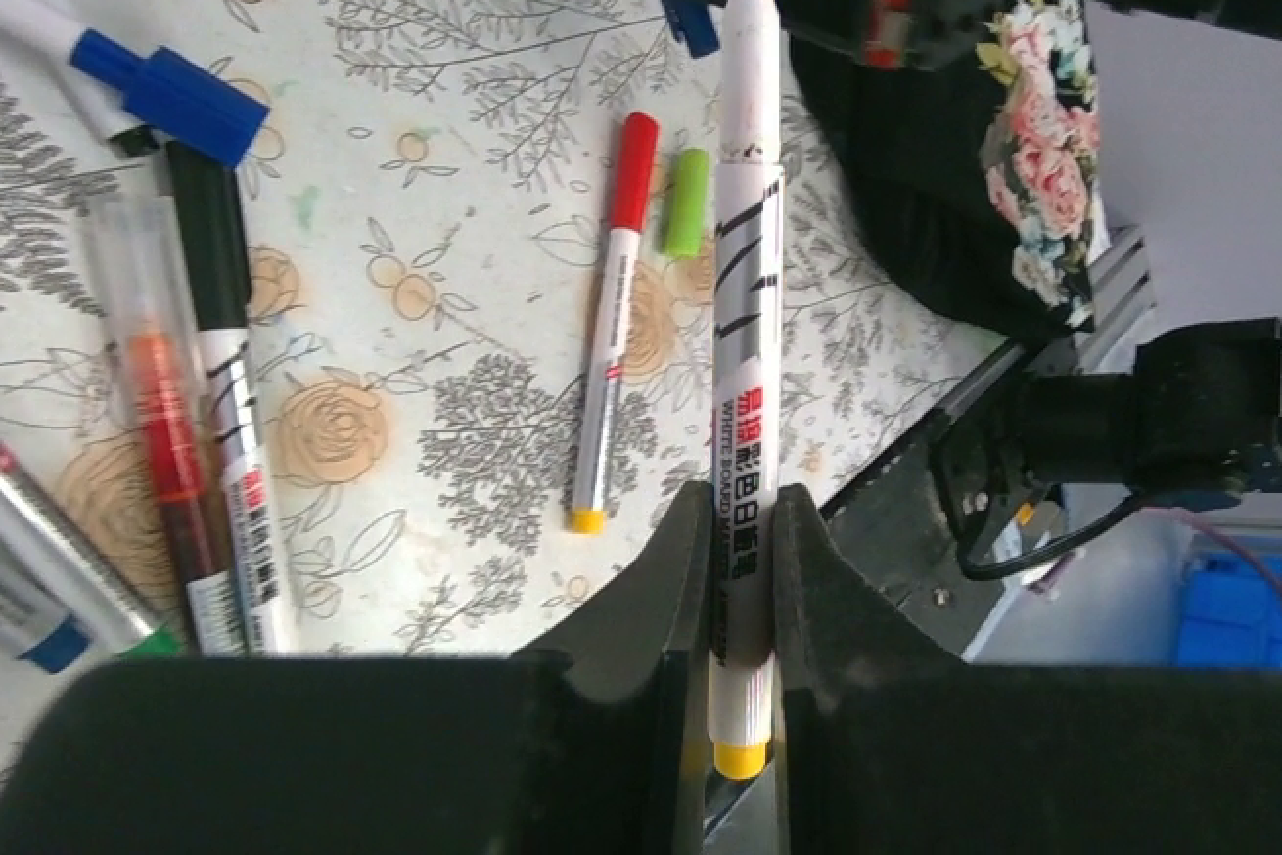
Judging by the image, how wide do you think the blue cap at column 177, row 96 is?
0.6 in
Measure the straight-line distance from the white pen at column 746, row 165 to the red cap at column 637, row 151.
7.2 in
